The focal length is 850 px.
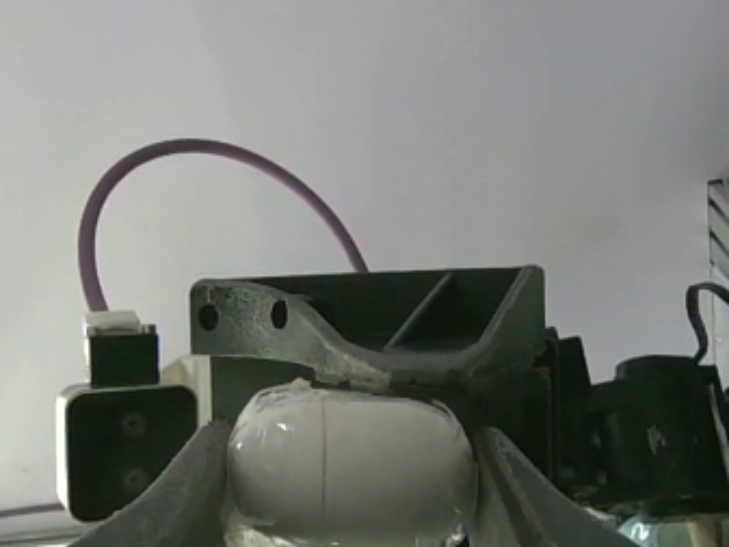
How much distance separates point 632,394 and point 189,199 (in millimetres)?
466

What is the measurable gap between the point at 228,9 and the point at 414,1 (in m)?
0.153

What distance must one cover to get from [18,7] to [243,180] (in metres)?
0.233

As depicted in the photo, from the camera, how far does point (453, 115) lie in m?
0.726

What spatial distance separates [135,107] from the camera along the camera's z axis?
2.448 feet

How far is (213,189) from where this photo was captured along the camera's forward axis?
77.0 cm

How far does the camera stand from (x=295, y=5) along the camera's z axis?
70.3cm

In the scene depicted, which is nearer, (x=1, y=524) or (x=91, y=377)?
(x=91, y=377)

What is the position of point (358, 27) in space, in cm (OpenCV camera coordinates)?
(-0.5, -20.2, 70.6)

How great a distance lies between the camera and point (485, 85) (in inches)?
28.12

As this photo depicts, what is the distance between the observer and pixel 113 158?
765mm

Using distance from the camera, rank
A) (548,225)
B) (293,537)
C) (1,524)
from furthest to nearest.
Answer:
(1,524) → (548,225) → (293,537)

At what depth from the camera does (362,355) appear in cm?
16.2

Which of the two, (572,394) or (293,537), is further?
(572,394)

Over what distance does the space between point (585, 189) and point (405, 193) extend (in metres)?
0.157

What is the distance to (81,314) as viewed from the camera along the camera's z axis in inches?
32.69

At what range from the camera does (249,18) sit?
0.710m

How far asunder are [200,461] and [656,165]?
2.217ft

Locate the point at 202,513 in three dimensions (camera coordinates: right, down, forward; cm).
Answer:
(-2.0, 3.0, 10.3)

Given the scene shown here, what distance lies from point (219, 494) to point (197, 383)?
0.155 meters

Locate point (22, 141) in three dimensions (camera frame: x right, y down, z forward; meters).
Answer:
(-0.306, -0.118, 0.765)

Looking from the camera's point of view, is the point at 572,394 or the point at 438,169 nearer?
the point at 572,394

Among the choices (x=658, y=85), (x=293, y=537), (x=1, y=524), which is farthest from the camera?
(x=1, y=524)
